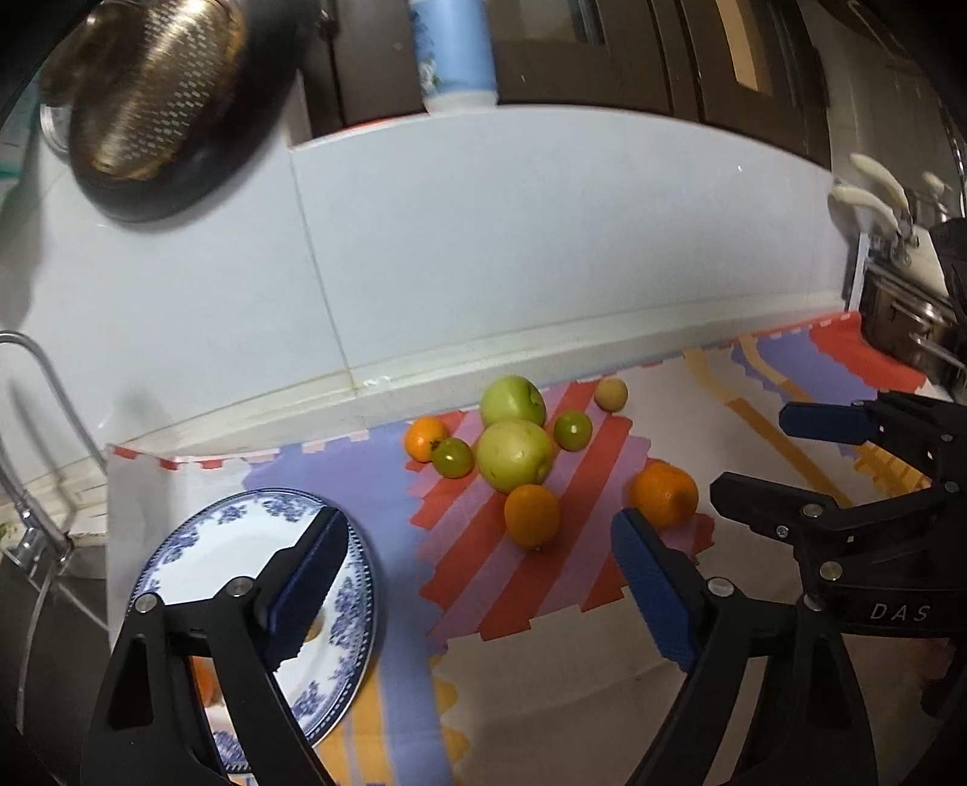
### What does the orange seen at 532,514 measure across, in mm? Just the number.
31

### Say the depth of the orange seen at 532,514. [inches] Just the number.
7.8

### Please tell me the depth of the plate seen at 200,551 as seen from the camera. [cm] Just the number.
21.6

